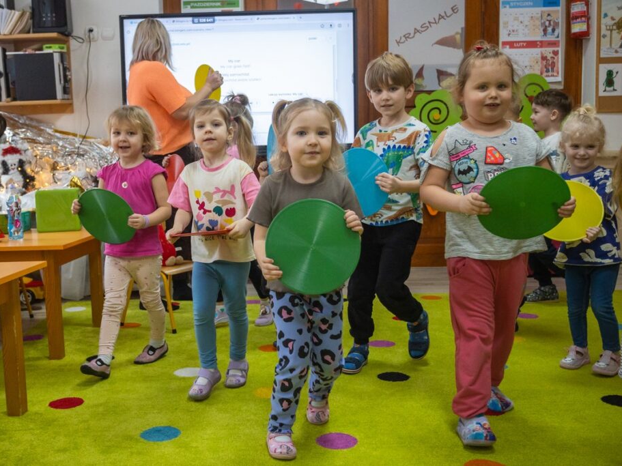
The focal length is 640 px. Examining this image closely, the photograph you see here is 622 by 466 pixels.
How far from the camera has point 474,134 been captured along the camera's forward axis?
69.2 inches

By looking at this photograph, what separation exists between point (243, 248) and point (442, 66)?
292 centimetres

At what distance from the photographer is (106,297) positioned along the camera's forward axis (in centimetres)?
240

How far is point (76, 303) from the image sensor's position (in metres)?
3.69

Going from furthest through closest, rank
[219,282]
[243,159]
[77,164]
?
[77,164] → [243,159] → [219,282]

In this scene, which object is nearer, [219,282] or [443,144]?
[443,144]

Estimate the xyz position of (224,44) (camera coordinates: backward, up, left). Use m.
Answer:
(-4.31, 1.27, 0.58)

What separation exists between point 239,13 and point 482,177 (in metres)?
3.01

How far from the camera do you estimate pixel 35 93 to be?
4.27 m

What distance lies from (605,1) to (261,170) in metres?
3.11

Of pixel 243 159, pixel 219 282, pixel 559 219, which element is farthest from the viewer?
pixel 243 159

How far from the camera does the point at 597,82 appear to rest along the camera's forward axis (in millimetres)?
4517

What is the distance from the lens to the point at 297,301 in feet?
5.39

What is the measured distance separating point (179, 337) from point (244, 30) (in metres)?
2.30

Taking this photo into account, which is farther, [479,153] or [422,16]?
[422,16]

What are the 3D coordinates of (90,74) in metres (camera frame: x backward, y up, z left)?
(-4.50, 1.12, 1.55)

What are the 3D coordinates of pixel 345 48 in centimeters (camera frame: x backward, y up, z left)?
(-428, 123, -23)

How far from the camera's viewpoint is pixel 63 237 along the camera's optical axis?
2.84m

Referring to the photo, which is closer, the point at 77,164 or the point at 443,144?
the point at 443,144

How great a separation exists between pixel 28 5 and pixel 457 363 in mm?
4042

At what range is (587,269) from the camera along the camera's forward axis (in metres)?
2.37

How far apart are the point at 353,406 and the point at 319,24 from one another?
2967 millimetres

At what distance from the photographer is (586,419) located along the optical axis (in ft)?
6.22
